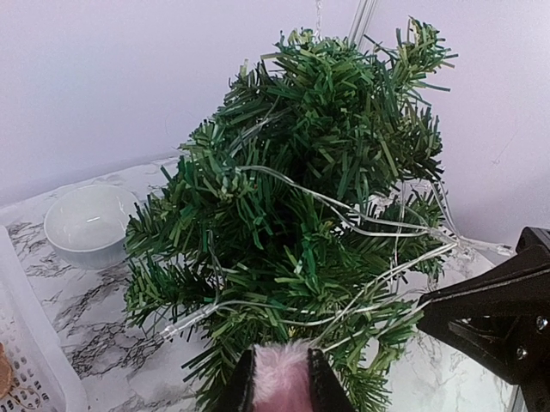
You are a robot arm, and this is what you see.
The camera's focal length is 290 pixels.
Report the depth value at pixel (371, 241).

around 13.1 cm

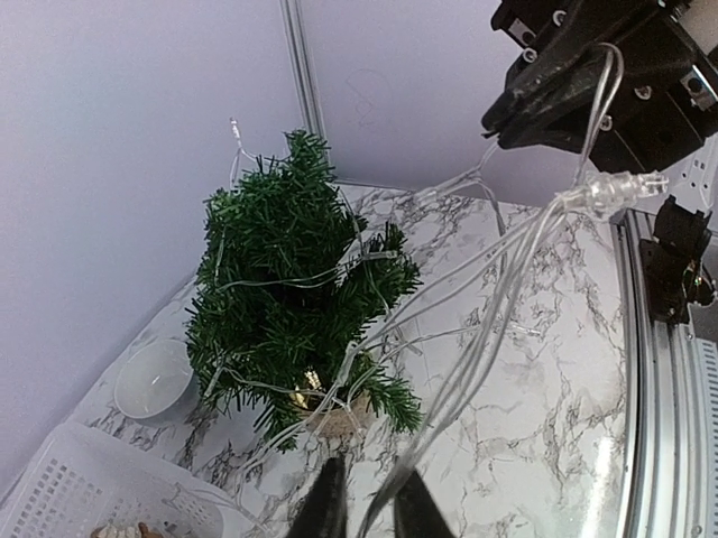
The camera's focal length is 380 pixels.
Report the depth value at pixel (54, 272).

around 41.0 cm

